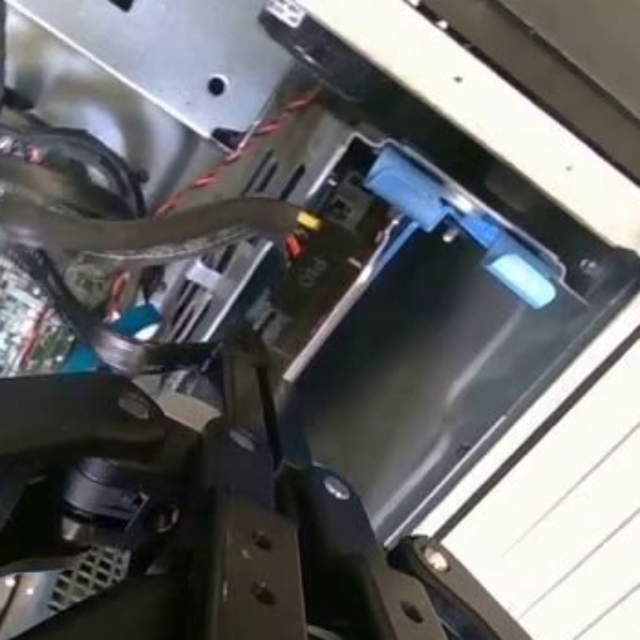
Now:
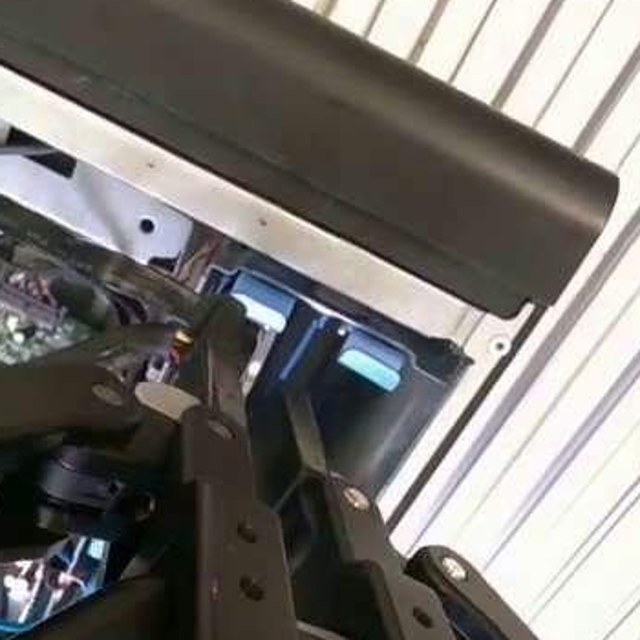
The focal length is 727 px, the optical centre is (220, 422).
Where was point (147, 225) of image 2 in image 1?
[216, 86]
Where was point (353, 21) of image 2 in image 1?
out of view
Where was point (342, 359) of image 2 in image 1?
[493, 266]
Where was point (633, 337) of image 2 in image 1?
out of view
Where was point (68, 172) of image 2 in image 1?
[128, 2]
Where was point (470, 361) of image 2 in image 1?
out of view
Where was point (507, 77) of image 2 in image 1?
out of view
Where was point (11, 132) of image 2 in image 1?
out of view
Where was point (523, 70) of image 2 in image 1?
out of view
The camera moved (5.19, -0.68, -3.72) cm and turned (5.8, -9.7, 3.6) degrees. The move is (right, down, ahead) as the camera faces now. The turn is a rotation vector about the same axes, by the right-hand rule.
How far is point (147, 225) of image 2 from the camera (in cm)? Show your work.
In image 1: (216, 86)
Lens distortion: small
Without the rotation = (216, 86) rotated by (-5.8, 9.7, -3.6) degrees = (319, 166)
Disparity in x = 319 − 147 = 172 px
Pixels from centre = 319 − 220 = 99 px
Depth = (focal length × move right − pixels from centre × move ahead) / disparity = (727 × 5.19 − 99 × (-3.72)) / 172 = (3773.13 − (-368.28)) / 172 = 4141.41 / 172 = 24.1 cm
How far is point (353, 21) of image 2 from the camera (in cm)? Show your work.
In image 1: out of view, so can't triangulate
Depth ≈ 29.5 cm
